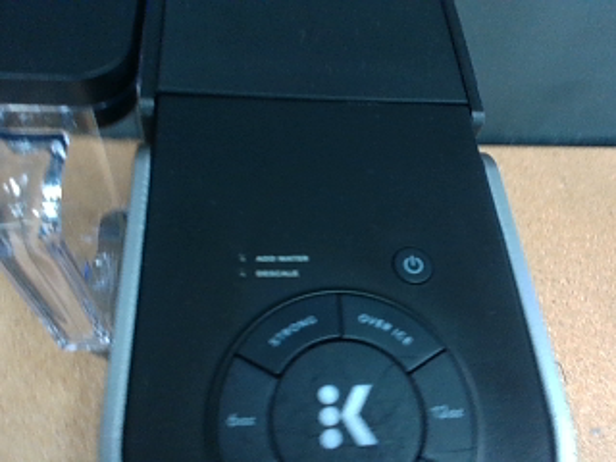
[request] Jaw opening for the power button in cm? A rough figure will do.
[reply] 1 centimetre
